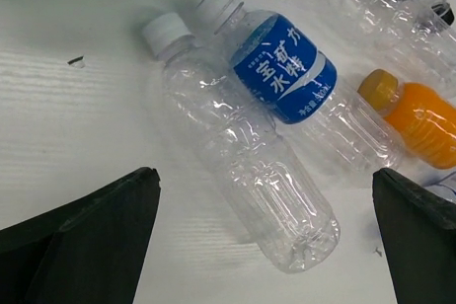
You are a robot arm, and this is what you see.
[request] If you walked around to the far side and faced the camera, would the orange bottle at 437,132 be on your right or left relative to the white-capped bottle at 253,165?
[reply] Left
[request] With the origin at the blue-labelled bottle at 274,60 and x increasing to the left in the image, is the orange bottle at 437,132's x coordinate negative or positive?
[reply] Negative
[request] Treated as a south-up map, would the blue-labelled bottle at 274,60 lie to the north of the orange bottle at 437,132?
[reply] No
